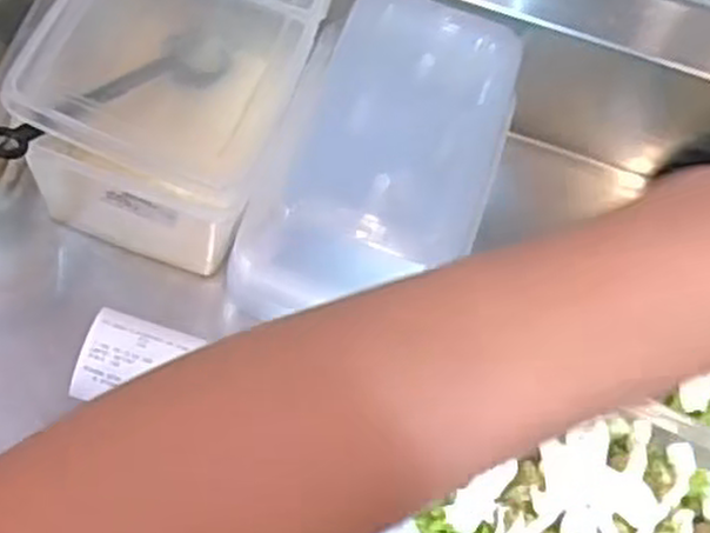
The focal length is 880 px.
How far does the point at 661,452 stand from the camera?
470 mm

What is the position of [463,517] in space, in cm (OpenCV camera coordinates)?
(5.0, 12.1, 43.8)

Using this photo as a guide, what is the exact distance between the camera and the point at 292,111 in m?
0.442

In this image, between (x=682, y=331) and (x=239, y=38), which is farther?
(x=239, y=38)

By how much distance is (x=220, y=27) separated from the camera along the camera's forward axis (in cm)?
53.3

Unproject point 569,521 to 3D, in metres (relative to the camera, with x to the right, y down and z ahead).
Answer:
(0.100, 0.122, 0.443)

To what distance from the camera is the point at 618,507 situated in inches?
17.73

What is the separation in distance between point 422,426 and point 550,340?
3.4 centimetres

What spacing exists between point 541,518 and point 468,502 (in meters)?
0.033

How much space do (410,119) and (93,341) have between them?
0.203 meters

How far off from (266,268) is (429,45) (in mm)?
137

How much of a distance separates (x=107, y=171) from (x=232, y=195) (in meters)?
0.063

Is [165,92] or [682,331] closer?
[682,331]

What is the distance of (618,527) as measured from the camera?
0.447m

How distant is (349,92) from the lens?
44.1 cm

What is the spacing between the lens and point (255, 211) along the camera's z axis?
445 millimetres

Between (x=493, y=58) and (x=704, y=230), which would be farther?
(x=493, y=58)

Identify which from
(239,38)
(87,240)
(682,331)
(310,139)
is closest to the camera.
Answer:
(682,331)

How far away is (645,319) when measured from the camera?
7.76 inches

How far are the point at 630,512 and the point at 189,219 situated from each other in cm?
25.5

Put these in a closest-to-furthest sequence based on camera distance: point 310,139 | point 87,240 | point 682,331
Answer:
1. point 682,331
2. point 310,139
3. point 87,240

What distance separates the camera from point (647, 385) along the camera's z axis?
19.8 cm

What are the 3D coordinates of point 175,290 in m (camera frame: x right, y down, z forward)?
(-0.104, 0.014, 0.499)
